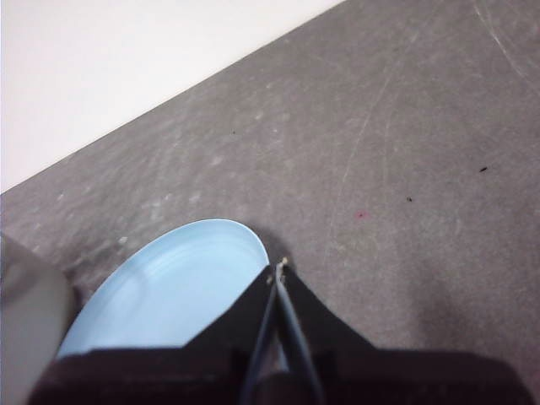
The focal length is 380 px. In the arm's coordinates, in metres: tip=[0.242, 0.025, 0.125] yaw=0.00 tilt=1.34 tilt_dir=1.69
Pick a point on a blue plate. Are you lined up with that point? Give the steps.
Blue plate: at (184, 278)
Going straight down, the gripper lands: below the image
Offset right in the image ≈ -0.142 m
Offset up in the image ≈ 0.140 m
Image right, in the arm's axes = (cos(yaw), sin(yaw)) = (cos(0.00), sin(0.00)) = (1.000, 0.000)
Image up, in the arm's axes = (-sin(yaw), cos(yaw)) = (0.000, 1.000)
Move = offset right × image right + offset up × image up = -0.142 × (1.000, 0.000) + 0.140 × (0.000, 1.000) = (-0.142, 0.140) m
Target = tip + move = (0.242, 0.025) + (-0.142, 0.140) = (0.100, 0.165) m
Distance to move = √((-0.142)² + 0.140²) = 0.199 m
Lined up (within 0.02 m)? 0.199 ≥ 0.02, so no
